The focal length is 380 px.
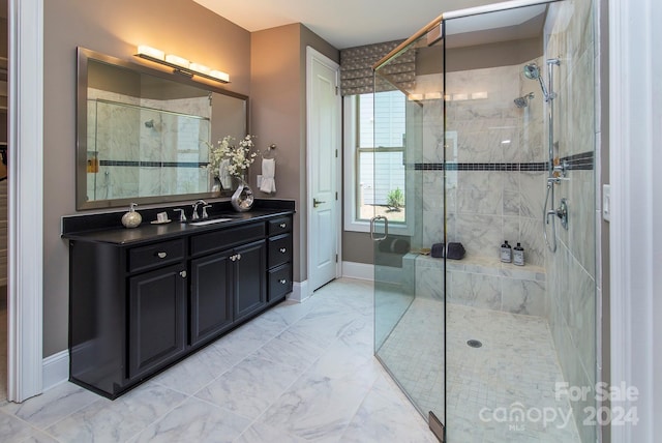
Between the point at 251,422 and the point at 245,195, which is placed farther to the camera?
the point at 245,195

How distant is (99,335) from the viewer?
6.86 feet

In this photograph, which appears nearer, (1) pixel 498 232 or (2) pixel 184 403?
(2) pixel 184 403

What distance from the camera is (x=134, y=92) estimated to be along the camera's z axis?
262 cm

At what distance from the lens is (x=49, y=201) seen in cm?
211

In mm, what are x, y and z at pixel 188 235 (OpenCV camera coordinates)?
(-915, 90, 2414)

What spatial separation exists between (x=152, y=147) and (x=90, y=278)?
110 cm

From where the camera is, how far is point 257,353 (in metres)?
2.59

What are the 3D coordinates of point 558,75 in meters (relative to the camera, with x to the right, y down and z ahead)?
(1.42, -0.92, 2.35)

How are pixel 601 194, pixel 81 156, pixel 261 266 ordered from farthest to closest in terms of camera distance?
pixel 261 266
pixel 81 156
pixel 601 194

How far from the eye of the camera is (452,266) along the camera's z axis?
346 centimetres

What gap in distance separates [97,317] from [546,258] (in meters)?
3.17

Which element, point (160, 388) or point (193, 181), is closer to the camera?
point (160, 388)

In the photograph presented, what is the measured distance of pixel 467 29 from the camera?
9.57ft

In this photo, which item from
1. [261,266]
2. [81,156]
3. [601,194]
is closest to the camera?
[601,194]

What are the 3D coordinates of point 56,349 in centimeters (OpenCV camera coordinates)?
(-159, 74, 217)

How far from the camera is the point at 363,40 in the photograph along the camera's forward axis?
395 centimetres

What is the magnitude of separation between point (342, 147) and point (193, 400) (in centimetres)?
311

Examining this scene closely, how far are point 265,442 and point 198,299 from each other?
1086 mm

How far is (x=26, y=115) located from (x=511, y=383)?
9.76ft

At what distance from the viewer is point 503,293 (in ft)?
10.5

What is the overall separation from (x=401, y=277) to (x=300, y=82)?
6.67 feet

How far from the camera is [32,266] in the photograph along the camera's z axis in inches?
79.0
